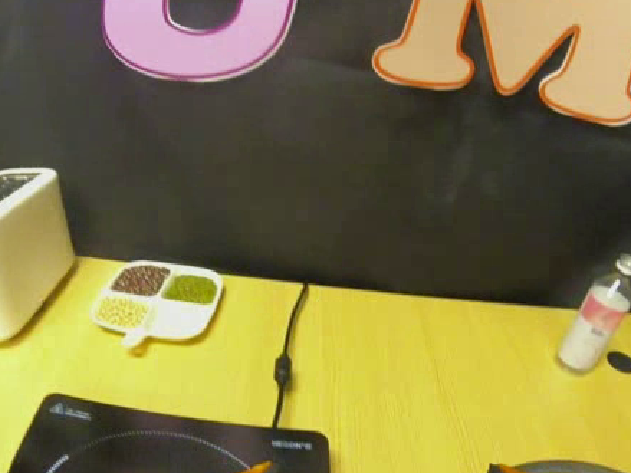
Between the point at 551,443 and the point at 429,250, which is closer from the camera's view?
the point at 551,443

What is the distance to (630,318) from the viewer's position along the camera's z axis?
0.670 m

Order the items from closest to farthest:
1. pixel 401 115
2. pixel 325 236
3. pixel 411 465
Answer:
pixel 411 465, pixel 401 115, pixel 325 236

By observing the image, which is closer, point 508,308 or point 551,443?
point 551,443

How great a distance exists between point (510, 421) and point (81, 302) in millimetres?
562

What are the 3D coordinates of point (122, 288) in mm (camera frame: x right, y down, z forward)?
(-260, 72, 574)

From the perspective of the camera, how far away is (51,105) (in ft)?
1.767

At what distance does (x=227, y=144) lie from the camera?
1.821 feet

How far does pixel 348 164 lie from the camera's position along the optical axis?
55.9 centimetres

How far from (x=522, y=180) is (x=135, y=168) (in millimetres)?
509

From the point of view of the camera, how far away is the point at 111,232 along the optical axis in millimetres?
630

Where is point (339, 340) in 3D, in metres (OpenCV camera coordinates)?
(0.029, 0.145, 0.555)

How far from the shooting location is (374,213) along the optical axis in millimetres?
594

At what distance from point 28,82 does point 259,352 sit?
1.737 ft

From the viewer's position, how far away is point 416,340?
1.870ft

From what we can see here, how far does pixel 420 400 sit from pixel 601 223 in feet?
1.293

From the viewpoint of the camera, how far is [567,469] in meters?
0.297

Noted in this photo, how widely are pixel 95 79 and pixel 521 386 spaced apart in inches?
27.57

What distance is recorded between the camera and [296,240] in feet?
2.047

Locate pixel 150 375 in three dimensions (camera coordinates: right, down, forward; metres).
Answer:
(-0.185, 0.165, 0.457)

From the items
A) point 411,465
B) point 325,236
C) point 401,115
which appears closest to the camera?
point 411,465

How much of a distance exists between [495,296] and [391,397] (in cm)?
28.6
